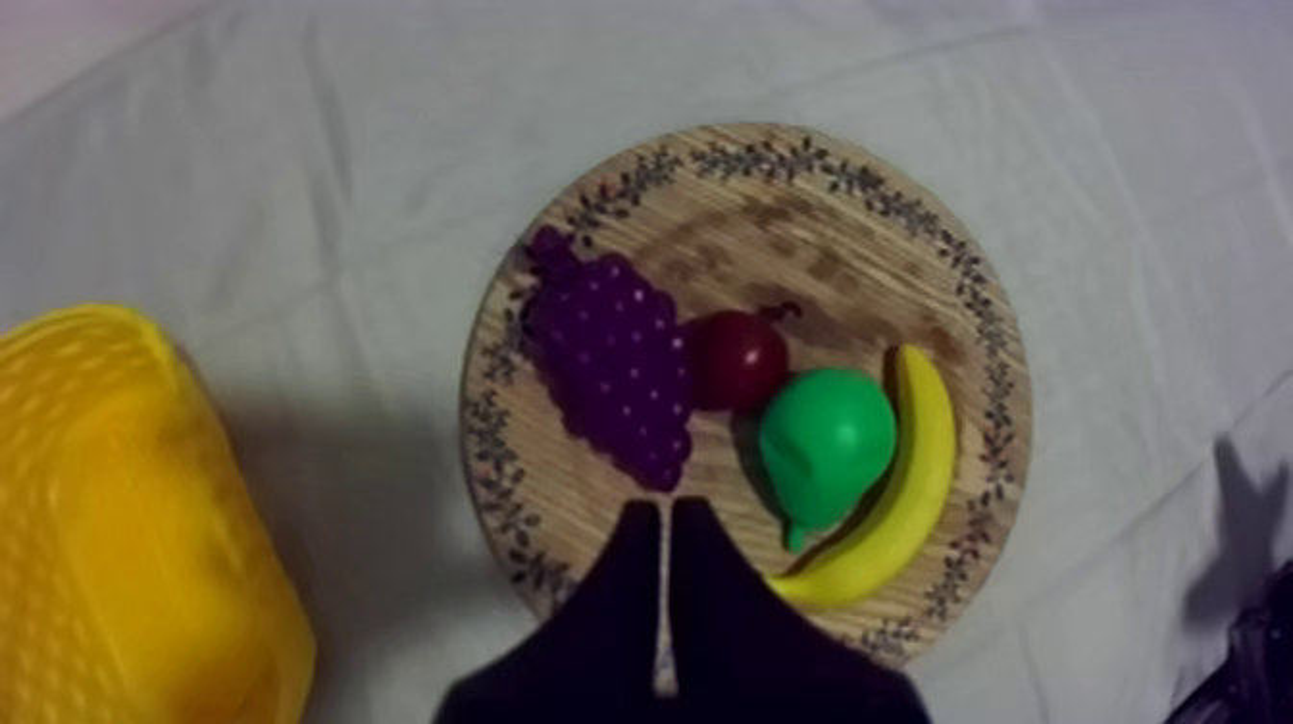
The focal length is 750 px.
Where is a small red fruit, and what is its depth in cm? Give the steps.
Position in the image: (735, 361)
Edge pixels: (738, 312), (738, 411)
Apparent size = 411 − 312 = 99 px
True size ≈ 4.8 cm
Depth = focal length × true size ÷ apparent size = 750 × 4.8 ÷ 99 = 36.4 cm
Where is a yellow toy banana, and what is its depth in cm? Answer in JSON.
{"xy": [905, 491], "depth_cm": 37.0}
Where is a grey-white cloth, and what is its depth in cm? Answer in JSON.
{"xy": [289, 155], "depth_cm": 38.5}
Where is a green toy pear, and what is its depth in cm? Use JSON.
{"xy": [828, 443], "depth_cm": 34.2}
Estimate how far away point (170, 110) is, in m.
0.377
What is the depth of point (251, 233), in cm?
37.6
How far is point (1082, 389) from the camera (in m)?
0.432
